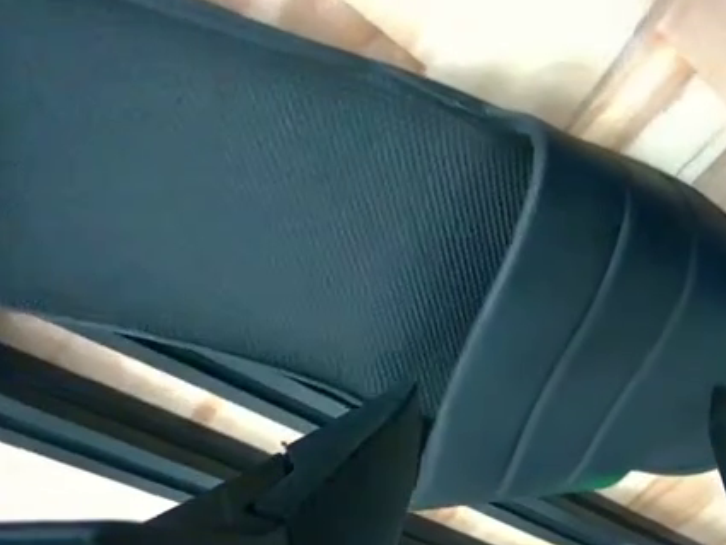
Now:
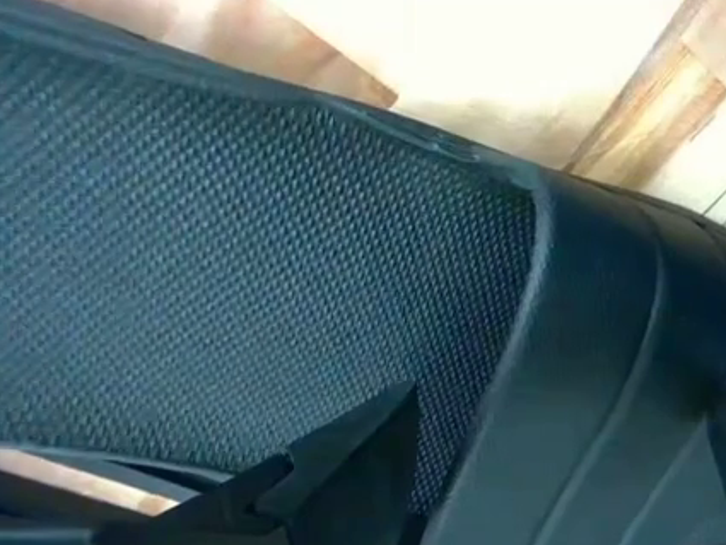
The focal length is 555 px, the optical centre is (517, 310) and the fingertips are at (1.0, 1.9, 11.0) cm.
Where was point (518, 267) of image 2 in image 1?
[515, 200]
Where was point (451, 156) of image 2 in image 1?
[468, 112]
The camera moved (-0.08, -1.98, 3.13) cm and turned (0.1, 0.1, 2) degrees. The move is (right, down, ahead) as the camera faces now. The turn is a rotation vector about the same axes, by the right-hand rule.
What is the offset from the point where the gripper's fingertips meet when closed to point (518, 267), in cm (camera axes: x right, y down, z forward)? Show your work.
In image 1: (515, 200)
Lens distortion: small
Without the rotation = (515, 200) rotated by (-0.1, -0.1, -2) degrees = (510, 201)
Disparity in y = 201 − 267 = -66 px
Pixels from centre = 201 − 310 = -109 px
Depth = (focal length × move down − pixels from centre × move ahead) ÷ disparity = (555 × (-1.98) − (-109) × 3.13) ÷ (-66) = (-1098.9 − (-341.17)) ÷ (-66) = -757.73 ÷ (-66) = 11.5 cm
Right of the camera = (x − centre x) × depth ÷ focal length = (518 − 517) × 11.5 ÷ 555 = 0.0 cm
Down from the camera = (y − centre y) × depth ÷ focal length = (267 − 310) × 11.5 ÷ 555 = -0.9 cm
Offset = (right, down, depth) − fingertips = (0.0, -0.9, 11.5) − (1.0, 1.9, 11.0) = (-1.0, -2.8, 0.5) cm
Would closing now pinch that exact spot? no
